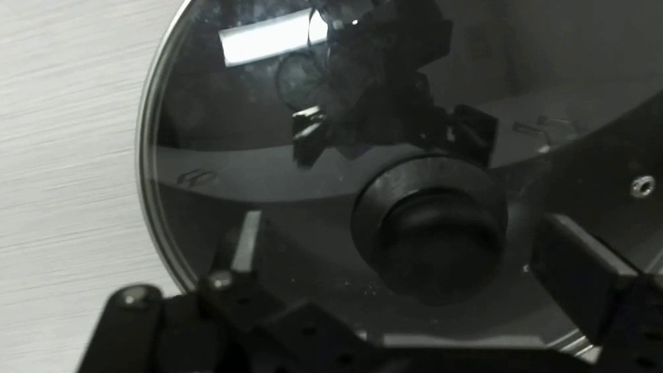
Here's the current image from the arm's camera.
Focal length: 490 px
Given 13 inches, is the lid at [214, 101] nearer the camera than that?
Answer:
yep
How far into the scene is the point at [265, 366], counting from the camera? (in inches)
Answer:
3.8
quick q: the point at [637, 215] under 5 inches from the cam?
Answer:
nope
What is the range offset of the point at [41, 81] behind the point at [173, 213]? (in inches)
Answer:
3.5
